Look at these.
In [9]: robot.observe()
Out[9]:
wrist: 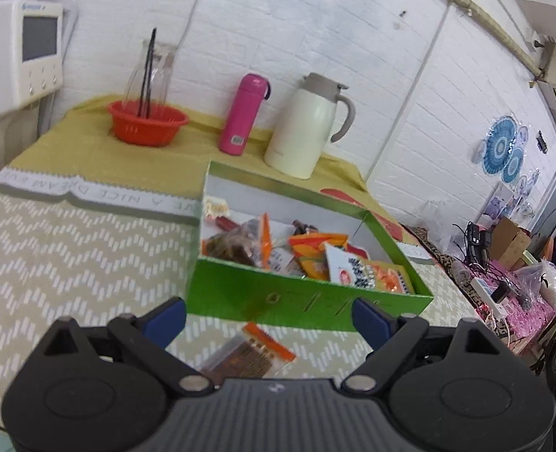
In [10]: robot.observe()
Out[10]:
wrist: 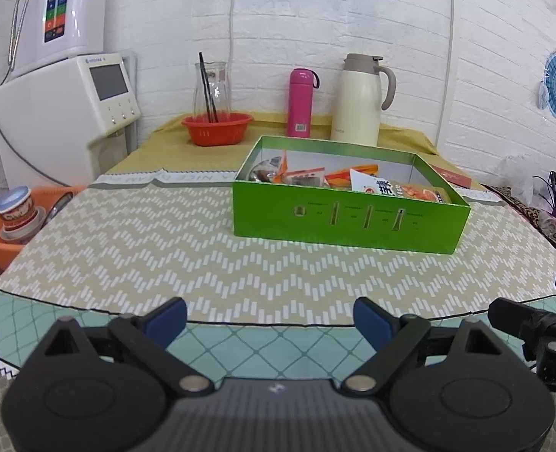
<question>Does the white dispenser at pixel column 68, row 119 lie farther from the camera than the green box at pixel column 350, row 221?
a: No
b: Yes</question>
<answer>b</answer>
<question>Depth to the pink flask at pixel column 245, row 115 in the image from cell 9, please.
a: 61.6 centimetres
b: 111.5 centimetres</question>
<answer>a</answer>
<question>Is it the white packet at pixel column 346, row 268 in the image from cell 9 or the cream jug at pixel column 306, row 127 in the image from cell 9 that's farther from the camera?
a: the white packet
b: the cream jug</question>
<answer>b</answer>
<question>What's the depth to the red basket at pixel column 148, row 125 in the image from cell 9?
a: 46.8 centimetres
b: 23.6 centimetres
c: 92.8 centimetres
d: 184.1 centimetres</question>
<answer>a</answer>
